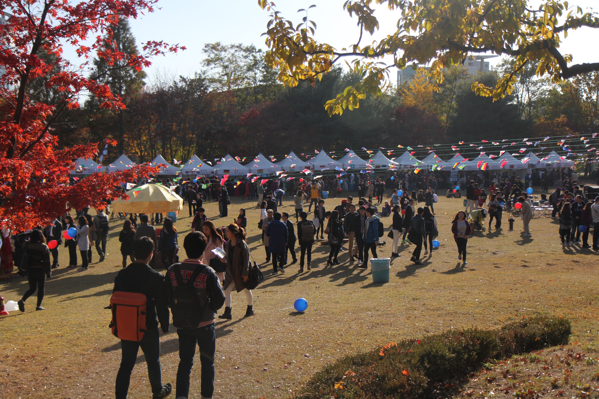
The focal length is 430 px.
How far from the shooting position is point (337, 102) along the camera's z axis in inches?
216

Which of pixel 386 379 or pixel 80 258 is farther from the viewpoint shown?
pixel 80 258

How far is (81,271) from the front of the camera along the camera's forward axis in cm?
1220

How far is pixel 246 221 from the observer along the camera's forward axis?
655 inches

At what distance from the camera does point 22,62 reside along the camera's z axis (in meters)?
6.43

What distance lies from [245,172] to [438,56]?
24.8 m

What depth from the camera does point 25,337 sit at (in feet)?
20.5

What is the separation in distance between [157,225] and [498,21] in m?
17.4

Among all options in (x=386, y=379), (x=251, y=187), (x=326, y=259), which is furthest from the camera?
(x=251, y=187)

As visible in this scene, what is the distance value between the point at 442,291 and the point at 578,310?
2.27 m

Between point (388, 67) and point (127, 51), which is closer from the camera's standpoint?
point (388, 67)

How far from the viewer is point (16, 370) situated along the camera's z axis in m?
4.98

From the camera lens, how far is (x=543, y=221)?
18766mm

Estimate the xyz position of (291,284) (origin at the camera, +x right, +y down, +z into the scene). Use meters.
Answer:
(-0.17, 1.91, 9.78)

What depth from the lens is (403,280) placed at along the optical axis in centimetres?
961

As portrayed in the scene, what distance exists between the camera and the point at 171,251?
32.7 ft

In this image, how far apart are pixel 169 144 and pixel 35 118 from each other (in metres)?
38.9

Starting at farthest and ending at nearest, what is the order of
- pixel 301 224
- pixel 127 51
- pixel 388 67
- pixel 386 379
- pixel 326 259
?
pixel 127 51, pixel 326 259, pixel 301 224, pixel 388 67, pixel 386 379

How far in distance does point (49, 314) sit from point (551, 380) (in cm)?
773

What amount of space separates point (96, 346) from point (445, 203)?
23304 millimetres

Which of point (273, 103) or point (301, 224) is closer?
point (301, 224)

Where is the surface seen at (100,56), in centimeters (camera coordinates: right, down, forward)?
(-338, -243, 737)

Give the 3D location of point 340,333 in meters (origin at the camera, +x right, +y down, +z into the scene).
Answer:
(0.55, 1.81, 5.84)
